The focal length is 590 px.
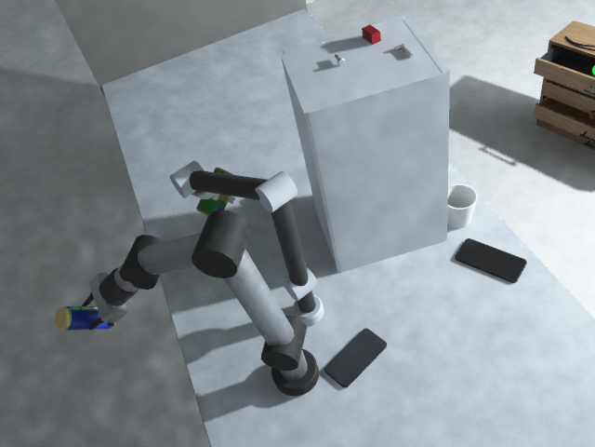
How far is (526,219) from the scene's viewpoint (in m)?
2.334

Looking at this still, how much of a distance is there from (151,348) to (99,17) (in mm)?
1251

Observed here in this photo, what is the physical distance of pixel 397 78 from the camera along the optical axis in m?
1.155

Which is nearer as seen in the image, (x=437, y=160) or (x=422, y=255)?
(x=437, y=160)

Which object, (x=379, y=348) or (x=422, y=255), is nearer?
(x=379, y=348)

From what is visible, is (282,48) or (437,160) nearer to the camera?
(437,160)

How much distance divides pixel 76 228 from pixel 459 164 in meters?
1.793

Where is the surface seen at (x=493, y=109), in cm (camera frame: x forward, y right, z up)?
(279.8, 93.4, 54.4)

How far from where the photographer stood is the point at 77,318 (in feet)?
4.277

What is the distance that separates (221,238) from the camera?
3.176 ft

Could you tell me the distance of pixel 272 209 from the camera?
1093 millimetres

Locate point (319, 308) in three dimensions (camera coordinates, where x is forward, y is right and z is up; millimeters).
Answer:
(1410, 53, -205)

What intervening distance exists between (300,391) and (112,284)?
1.550ft

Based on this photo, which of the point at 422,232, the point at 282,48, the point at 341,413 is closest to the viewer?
the point at 341,413

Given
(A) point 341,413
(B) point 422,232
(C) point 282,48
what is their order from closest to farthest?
1. (A) point 341,413
2. (B) point 422,232
3. (C) point 282,48

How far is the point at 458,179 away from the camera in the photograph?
1.654 m

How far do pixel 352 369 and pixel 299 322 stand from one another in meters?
0.190

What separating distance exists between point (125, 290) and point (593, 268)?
1.688 meters

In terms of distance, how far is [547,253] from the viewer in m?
2.211

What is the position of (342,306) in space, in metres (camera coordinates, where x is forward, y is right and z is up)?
(1.444, 0.111, -0.205)

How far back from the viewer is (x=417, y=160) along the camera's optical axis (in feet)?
4.233

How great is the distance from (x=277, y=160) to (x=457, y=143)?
1.172 m

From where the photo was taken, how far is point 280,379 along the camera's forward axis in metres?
1.306
